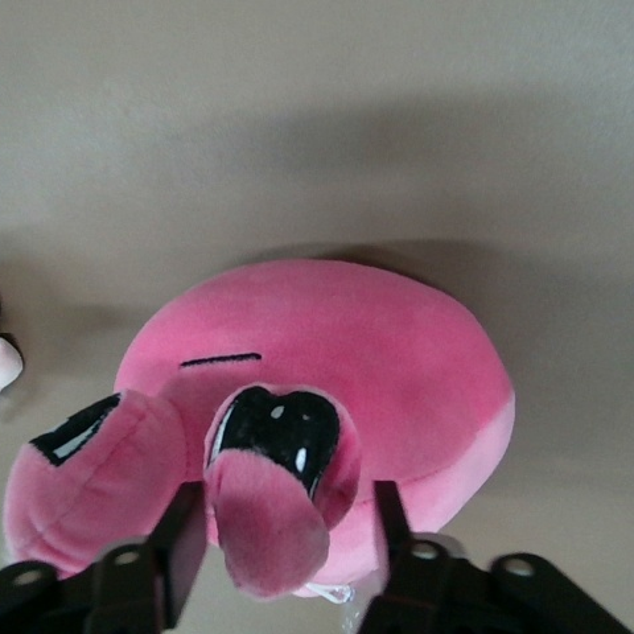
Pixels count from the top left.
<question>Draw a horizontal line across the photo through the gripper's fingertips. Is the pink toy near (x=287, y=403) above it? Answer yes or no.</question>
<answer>Yes.</answer>
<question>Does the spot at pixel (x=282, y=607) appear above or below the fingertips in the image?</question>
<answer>Below.</answer>
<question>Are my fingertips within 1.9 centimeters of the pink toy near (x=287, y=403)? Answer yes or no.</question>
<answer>No.</answer>
